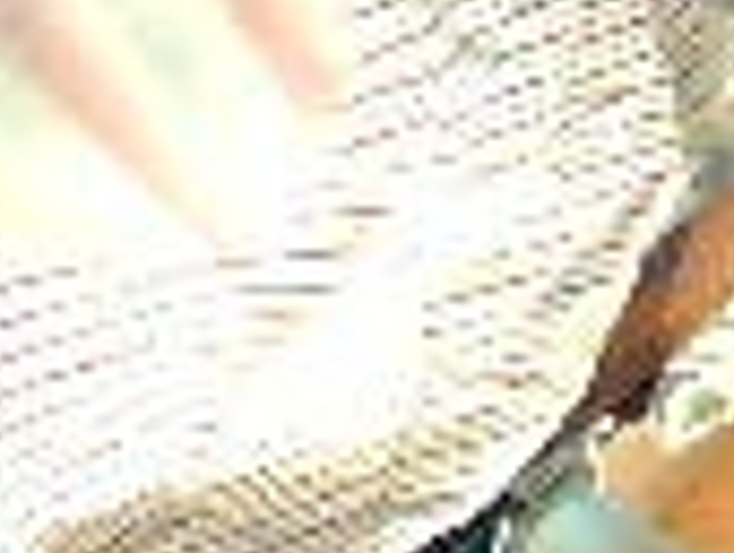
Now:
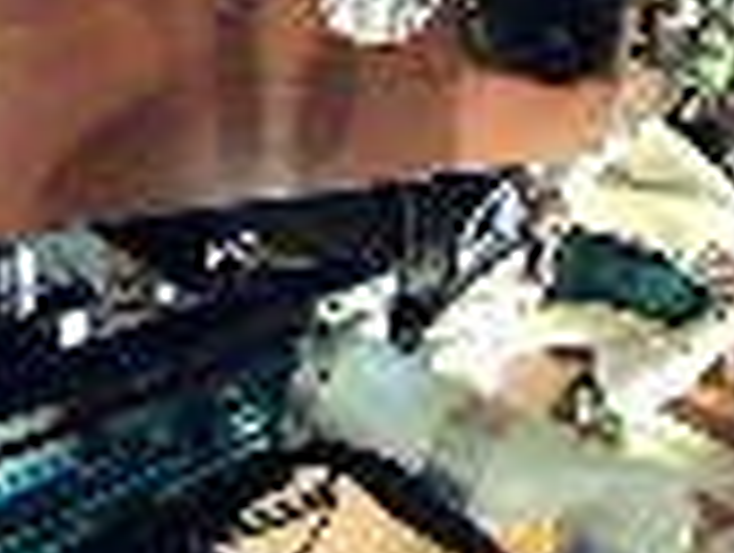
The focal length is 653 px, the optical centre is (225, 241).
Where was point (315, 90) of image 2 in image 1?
hidden
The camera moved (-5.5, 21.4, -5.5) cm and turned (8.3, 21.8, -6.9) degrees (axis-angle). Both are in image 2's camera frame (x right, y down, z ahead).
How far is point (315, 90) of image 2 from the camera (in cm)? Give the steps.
Same point in image 1: hidden, so can't triangulate
Depth ≈ 32.7 cm
